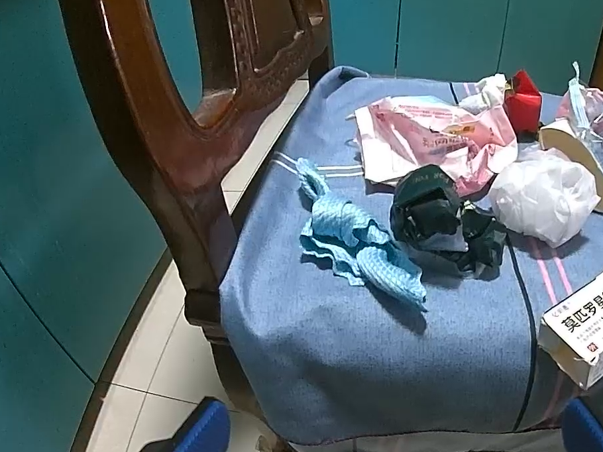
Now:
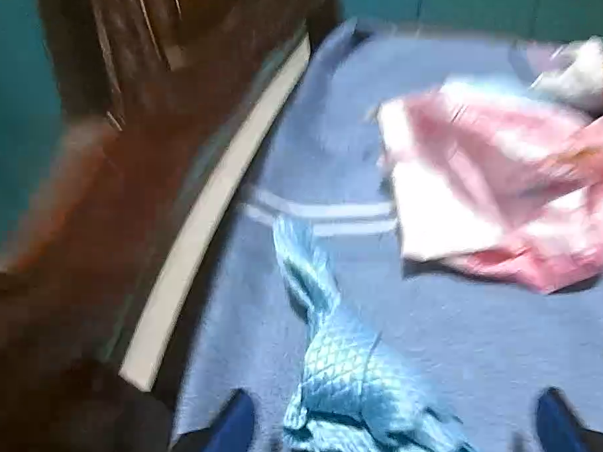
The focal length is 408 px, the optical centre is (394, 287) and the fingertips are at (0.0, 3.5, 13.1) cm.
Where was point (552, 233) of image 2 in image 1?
[448, 168]
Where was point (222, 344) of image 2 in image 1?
[265, 217]
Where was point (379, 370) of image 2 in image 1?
[348, 208]
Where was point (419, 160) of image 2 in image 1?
[376, 136]
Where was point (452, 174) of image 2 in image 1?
[393, 142]
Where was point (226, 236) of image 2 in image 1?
[265, 172]
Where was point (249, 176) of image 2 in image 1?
[277, 148]
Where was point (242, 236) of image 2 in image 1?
[274, 173]
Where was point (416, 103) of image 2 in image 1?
[374, 106]
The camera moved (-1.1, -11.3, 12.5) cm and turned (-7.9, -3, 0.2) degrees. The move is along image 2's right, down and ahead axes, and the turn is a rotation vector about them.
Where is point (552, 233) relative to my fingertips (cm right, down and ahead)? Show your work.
In image 1: (448, 168)
Lens distortion: small
Corrected for the turn = (448, 168) rotated by (7.9, 3, -0.2) degrees = (473, 102)
Parallax in y = 102 − 233 = -131 px
Pixels from centre = 102 − 287 = -185 px
Depth = (focal length × move down − pixels from centre × move ahead) ÷ parallax = (408 × (-11.3) − (-185) × 12.5) ÷ (-131) = (-4610.4 − (-2312.5)) ÷ (-131) = -2297.9 ÷ (-131) = 17.5 cm
Right of the camera ≈ 7.2 cm
Down from the camera ≈ -2.5 cm
Offset = (right, down, depth) − fingertips = (7.2, -2.5, 17.5) − (0.0, 3.5, 13.1) = (7.2, -6.0, 4.4) cm
Between the fingers? no
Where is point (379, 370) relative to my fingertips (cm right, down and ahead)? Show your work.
In image 1: (348, 208)
Lens distortion: small
Corrected for the turn = (348, 208) rotated by (7.9, 3, -0.2) degrees = (368, 148)
Parallax in y = 148 − 370 = -222 px
Pixels from centre = 148 − 287 = -139 px
Depth = (focal length × move down − pixels from centre × move ahead) ÷ parallax = (408 × (-11.3) − (-139) × 12.5) ÷ (-222) = (-4610.4 − (-1737.5)) ÷ (-222) = -2872.9 ÷ (-222) = 12.9 cm
Right of the camera = (x − centre x) × depth ÷ focal length = (379 − 394) × 12.9 ÷ 408 = -0.5 cm
Down from the camera = (y − centre y) × depth ÷ focal length = (370 − 287) × 12.9 ÷ 408 = 2.6 cm
Offset = (right, down, depth) − fingertips = (-0.5, 2.6, 12.9) − (0.0, 3.5, 13.1) = (-0.5, -0.9, -0.2) cm
Between the fingers? yes
